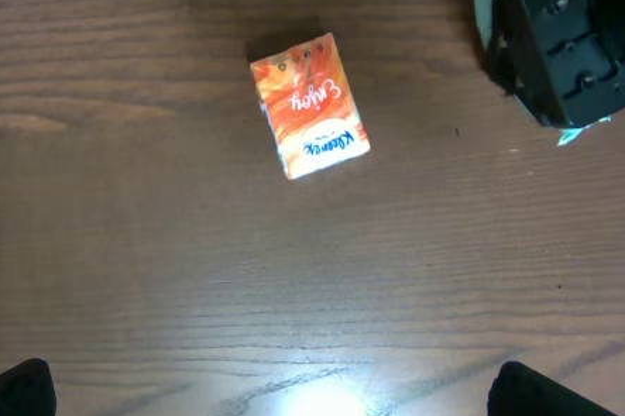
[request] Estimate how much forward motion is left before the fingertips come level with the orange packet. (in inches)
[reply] Around 8.0 in
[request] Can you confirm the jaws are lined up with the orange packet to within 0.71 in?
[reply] No
